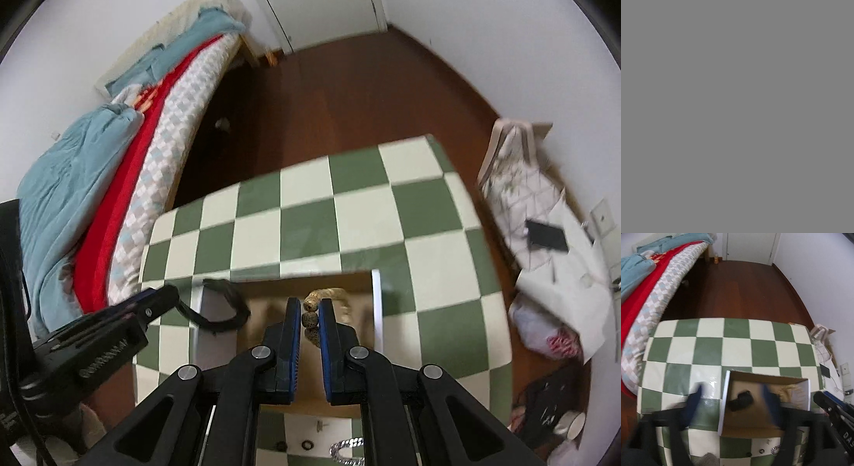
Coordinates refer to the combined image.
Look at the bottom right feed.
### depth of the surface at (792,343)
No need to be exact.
0.32 m

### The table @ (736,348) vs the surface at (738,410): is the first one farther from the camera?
Yes

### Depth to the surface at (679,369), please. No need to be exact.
0.25 m

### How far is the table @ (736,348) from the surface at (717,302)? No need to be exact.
0.84 m

